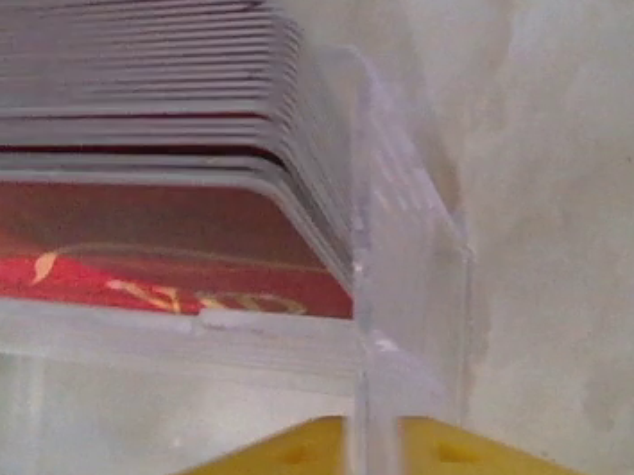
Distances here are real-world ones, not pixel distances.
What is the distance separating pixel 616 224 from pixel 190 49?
9.1cm

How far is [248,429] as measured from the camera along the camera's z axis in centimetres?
15.7

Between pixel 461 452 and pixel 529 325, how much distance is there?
0.06 meters

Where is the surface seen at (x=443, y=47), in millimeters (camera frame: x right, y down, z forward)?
(26, -39, 142)

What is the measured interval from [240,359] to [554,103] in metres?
0.09

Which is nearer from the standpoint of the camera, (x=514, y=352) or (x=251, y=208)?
(x=251, y=208)

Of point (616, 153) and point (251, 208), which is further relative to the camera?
point (616, 153)

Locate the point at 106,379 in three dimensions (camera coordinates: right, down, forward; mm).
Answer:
(-49, 33, 171)

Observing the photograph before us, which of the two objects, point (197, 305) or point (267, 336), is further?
point (267, 336)

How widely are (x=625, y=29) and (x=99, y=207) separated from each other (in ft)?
0.34

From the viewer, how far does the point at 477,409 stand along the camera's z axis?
5.43 inches

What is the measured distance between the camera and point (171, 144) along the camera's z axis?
0.07 m

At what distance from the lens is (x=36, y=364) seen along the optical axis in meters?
0.18

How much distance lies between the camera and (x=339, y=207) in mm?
80

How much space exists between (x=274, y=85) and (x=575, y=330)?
0.09 metres

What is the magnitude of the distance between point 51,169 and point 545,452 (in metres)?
0.10

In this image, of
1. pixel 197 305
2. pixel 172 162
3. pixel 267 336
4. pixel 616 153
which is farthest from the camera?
pixel 267 336

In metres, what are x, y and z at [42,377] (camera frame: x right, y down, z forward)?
(-0.066, 0.034, 0.178)

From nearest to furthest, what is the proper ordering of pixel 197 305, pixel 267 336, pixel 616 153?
1. pixel 197 305
2. pixel 616 153
3. pixel 267 336

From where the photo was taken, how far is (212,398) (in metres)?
0.16

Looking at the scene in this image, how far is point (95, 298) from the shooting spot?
112 mm

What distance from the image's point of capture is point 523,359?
0.14 meters

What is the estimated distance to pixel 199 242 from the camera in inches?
3.26
